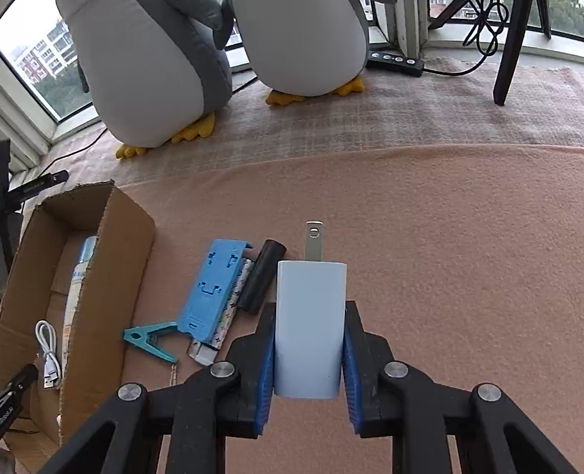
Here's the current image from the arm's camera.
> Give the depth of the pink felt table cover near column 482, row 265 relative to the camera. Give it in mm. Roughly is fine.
176
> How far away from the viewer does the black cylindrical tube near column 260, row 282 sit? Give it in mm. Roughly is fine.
201
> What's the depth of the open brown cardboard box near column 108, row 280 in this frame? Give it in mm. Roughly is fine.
202
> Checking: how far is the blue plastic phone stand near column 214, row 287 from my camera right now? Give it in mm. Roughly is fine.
208
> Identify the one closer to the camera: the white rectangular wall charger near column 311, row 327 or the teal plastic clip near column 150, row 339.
white rectangular wall charger
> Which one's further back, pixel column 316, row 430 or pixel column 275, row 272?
pixel column 275, row 272
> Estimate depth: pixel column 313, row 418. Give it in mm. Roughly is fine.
164
